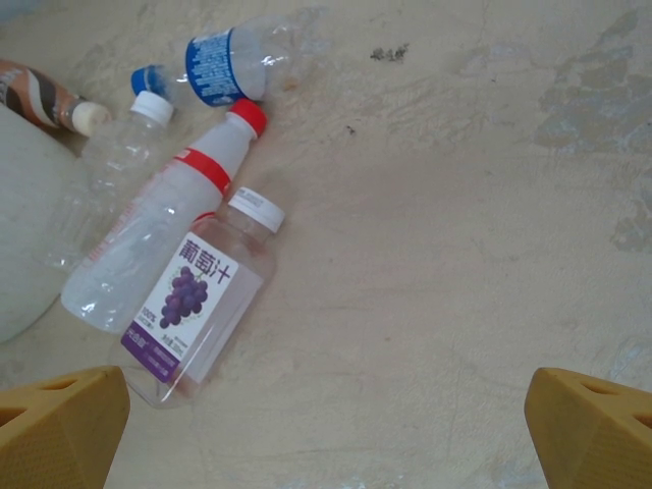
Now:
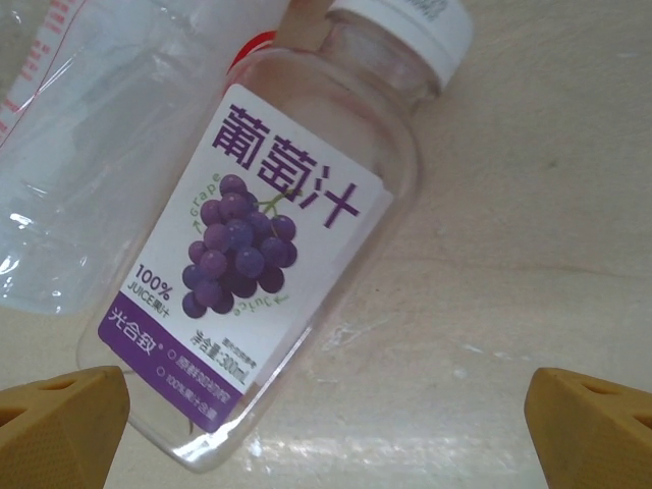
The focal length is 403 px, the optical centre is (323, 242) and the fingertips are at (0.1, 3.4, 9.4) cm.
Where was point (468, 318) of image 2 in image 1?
[298, 336]
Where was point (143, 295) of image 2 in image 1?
[143, 321]
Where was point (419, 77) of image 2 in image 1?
[261, 229]
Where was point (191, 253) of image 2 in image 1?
[166, 300]
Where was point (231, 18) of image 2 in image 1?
[191, 208]
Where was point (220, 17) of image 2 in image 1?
[189, 208]
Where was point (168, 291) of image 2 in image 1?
[154, 318]
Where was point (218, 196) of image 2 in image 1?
[179, 275]
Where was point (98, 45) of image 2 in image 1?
[140, 220]
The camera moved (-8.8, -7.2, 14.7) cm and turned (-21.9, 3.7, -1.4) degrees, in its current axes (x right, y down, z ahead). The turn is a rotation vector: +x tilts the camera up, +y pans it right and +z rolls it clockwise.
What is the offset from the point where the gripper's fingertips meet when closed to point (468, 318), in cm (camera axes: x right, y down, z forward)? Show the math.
In image 1: (298, 336)
Lens distortion: small
Without the rotation = (298, 336) rotated by (21.9, -3.7, 1.4) degrees = (272, 179)
Disparity in x = 272 - 468 = -196 px
Pixels from centre = 272 - 323 = -51 px
Depth = (focal length * move right - pixels from centre * move ahead) / disparity = (403 * (-8.8) - (-51) * 14.7) / (-196) = (-3546.4 - (-749.7)) / (-196) = -2796.7 / (-196) = 14.3 cm
Right of the camera = (x - centre x) * depth / focal length = (468 - 323) * 14.3 / 403 = 5.1 cm
Down from the camera = (y - centre y) * depth / focal length = (318 - 242) * 14.3 / 403 = 2.7 cm
Offset = (right, down, depth) - fingertips = (5.1, 2.7, 14.3) - (0.1, 3.4, 9.4) = (5.0, -0.7, 4.9) cm
Would closing now pinch that exact spot? no
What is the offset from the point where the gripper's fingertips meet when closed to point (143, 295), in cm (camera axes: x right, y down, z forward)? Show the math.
In image 1: (143, 321)
Lens distortion: small
Without the rotation = (143, 321) rotated by (21.9, -3.7, 1.4) degrees = (110, 160)
Disparity in y = 160 - 295 = -135 px
Pixels from centre = 160 - 242 = -82 px
Depth = (focal length * move down - pixels from centre * move ahead) / disparity = (403 * (-7.2) - (-82) * 14.7) / (-135) = (-2901.6 - (-1205.4)) / (-135) = -1696.2 / (-135) = 12.6 cm
Right of the camera = (x - centre x) * depth / focal length = (143 - 323) * 12.6 / 403 = -5.6 cm
Down from the camera = (y - centre y) * depth / focal length = (295 - 242) * 12.6 / 403 = 1.7 cm
Offset = (right, down, depth) - fingertips = (-5.6, 1.7, 12.6) - (0.1, 3.4, 9.4) = (-5.7, -1.7, 3.2) cm
Would closing now pinch that exact spot? no
